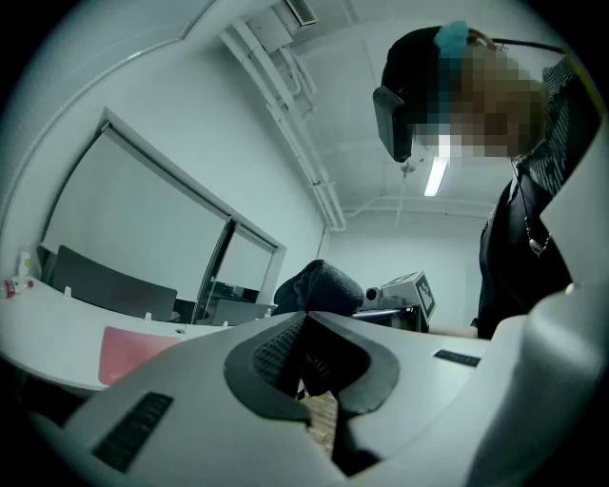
The z-distance from the camera to pixel 393,237 is 208.9 cm.
Checking pixel 268,344 against pixel 406,324, the one with less depth is pixel 268,344.
Looking through the camera, pixel 173,195 is about 79.4 cm away.
The estimated depth of pixel 415,243 from the camera is 192.4 cm.
The real-world distance between pixel 393,237 and pixel 173,195 is approximately 270.4 cm.
As the crow flies, pixel 323,284 to pixel 418,241 is 252.4 cm.
Of pixel 418,241 and pixel 323,284, the one sitting further away is pixel 418,241.
